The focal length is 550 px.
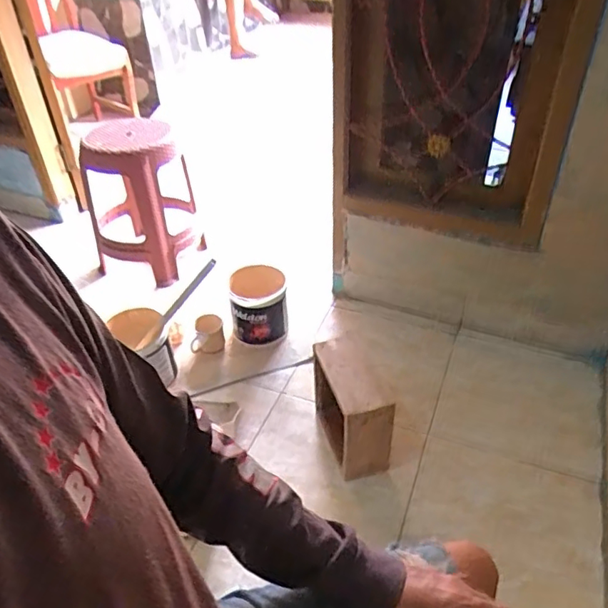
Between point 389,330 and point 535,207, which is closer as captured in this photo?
point 535,207

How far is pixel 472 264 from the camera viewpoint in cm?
147.7

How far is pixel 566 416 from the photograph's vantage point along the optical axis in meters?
1.32

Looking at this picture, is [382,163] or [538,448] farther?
[382,163]

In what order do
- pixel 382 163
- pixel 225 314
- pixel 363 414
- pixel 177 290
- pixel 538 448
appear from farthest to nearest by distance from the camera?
1. pixel 177 290
2. pixel 225 314
3. pixel 382 163
4. pixel 538 448
5. pixel 363 414

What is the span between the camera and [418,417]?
1305 mm

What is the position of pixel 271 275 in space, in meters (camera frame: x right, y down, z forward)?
(-0.092, -0.082, 1.566)

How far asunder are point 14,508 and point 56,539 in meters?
0.02

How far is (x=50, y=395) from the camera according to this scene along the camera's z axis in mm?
265

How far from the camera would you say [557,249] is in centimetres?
136.2

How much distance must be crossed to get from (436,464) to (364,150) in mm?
798

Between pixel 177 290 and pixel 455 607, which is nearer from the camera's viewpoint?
pixel 455 607

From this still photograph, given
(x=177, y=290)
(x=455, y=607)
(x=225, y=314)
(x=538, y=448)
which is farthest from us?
(x=177, y=290)

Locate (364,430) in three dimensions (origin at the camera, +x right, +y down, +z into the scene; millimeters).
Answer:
(138, 289, 1260)

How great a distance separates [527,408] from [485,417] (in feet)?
0.35

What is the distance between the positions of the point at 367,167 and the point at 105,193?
1.03 meters

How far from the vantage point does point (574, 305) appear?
4.811 feet

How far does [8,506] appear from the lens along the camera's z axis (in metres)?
0.21

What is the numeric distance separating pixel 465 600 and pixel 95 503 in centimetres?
37.4

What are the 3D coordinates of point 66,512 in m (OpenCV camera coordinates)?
(-0.103, 0.090, 0.238)

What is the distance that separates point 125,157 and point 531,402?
128.4 cm

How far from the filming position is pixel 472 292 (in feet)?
5.06

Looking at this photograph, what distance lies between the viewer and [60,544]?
22.8 centimetres
